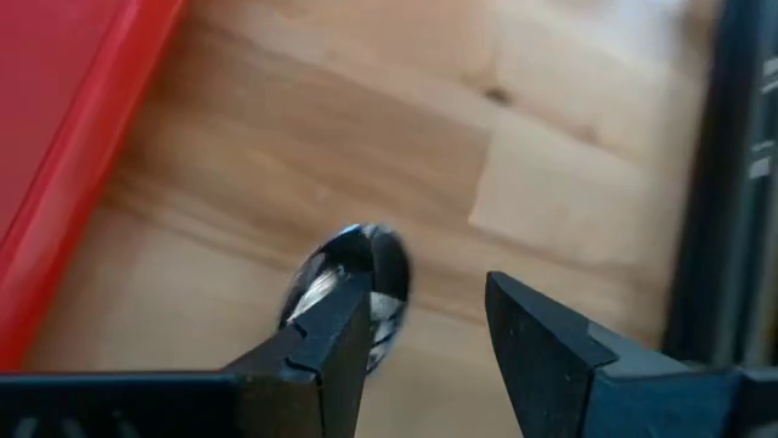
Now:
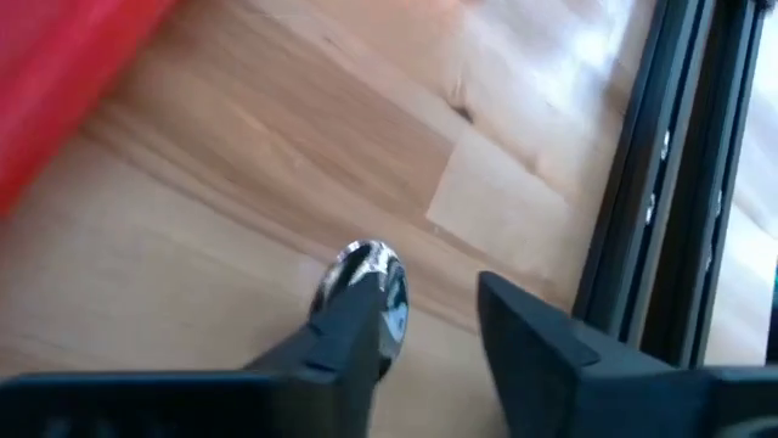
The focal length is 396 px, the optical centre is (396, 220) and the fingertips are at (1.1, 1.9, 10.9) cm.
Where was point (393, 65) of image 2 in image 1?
[407, 64]
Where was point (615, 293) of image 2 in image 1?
[722, 270]
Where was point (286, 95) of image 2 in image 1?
[298, 126]
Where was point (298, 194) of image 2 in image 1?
[327, 225]
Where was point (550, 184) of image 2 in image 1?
[617, 153]
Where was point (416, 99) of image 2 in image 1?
[438, 95]
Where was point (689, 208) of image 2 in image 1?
out of view
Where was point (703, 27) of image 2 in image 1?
out of view
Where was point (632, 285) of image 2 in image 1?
[748, 255]
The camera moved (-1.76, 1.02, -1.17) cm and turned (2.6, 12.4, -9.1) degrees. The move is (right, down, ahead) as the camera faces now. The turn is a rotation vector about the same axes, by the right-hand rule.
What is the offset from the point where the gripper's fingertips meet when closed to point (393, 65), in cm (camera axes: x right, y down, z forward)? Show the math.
Same point in image 1: (407, 64)
Lens distortion: small
Without the rotation = (407, 64) rotated by (-2.6, -12.4, 9.1) degrees = (345, 80)
Shift in x = 345 - 393 = -48 px
Pixels from centre = 345 - 396 = -51 px
Depth = (focal length * move right - pixels from centre * move ahead) / shift = (396 * (-1.76) - (-51) * (-1.17)) / (-48) = (-696.96 - 59.67) / (-48) = -756.63 / (-48) = 15.8 cm
Right of the camera = (x - centre x) * depth / focal length = (393 - 396) * 15.8 / 396 = -0.1 cm
Down from the camera = (y - centre y) * depth / focal length = (65 - 220) * 15.8 / 396 = -6.2 cm
From the fingertips = (right, down, depth) - fingertips = (-0.1, -6.2, 15.8) - (1.1, 1.9, 10.9) = (-1.2, -8.1, 4.9) cm
Is that point where the fingertips would close? no
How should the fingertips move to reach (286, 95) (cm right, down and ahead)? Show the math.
Same point in image 1: (298, 126)
Lens distortion: small
Without the rotation = (298, 126) rotated by (-2.6, -12.4, 9.1) degrees = (219, 116)
Shift in x = 219 - 286 = -67 px
Pixels from centre = 219 - 396 = -177 px
Depth = (focal length * move right - pixels from centre * move ahead) / shift = (396 * (-1.76) - (-177) * (-1.17)) / (-67) = (-696.96 - 207.09) / (-67) = -904.05 / (-67) = 13.5 cm
Right of the camera = (x - centre x) * depth / focal length = (286 - 396) * 13.5 / 396 = -3.8 cm
Down from the camera = (y - centre y) * depth / focal length = (95 - 220) * 13.5 / 396 = -4.3 cm
From the fingertips = (right, down, depth) - fingertips = (-3.8, -4.3, 13.5) - (1.1, 1.9, 10.9) = (-4.9, -6.2, 2.6) cm
Is that point where the fingertips would close? no
